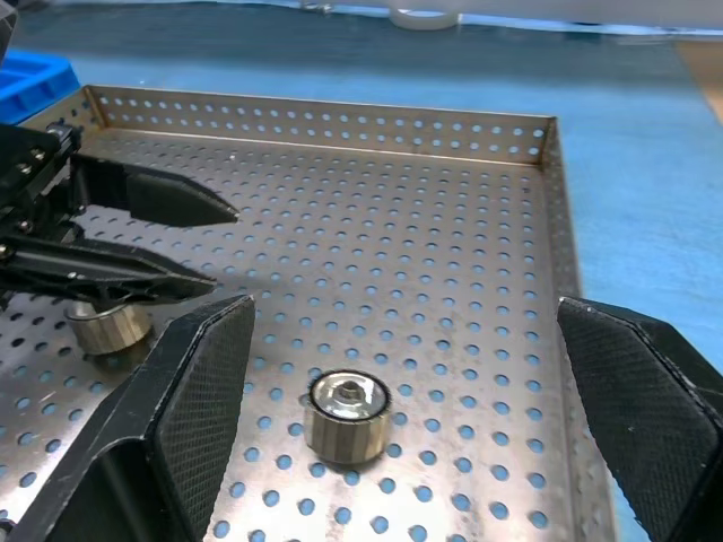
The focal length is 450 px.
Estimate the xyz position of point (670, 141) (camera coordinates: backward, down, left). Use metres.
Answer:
(-0.336, -0.102, -0.241)

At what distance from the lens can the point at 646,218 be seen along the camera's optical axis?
27.3cm

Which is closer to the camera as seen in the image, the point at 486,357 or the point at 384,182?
the point at 486,357

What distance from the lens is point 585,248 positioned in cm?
25.8

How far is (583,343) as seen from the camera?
0.302 feet

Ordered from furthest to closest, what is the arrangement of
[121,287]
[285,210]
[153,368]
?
1. [285,210]
2. [121,287]
3. [153,368]

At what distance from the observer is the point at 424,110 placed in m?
0.33

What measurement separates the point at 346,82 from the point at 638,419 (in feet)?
1.38

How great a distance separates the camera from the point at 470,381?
8.13 inches

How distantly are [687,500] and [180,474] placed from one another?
0.07 metres

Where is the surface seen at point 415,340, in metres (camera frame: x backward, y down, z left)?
(-0.225, 0.034, -0.030)

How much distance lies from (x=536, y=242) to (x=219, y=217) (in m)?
0.18

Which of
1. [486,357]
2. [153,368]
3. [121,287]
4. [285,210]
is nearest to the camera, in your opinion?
[153,368]

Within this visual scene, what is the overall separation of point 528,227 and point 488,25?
1.259ft

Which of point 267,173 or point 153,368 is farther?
point 267,173

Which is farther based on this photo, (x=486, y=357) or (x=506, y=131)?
(x=506, y=131)

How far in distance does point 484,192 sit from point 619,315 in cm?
24.3

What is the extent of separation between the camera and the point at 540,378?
0.20m

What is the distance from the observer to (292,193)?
0.32m

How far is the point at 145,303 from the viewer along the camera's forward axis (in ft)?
0.56

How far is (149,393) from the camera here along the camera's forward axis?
0.06 metres

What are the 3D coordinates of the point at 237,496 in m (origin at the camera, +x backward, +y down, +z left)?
(-0.173, 0.087, 0.046)

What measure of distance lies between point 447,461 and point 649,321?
12.4 cm
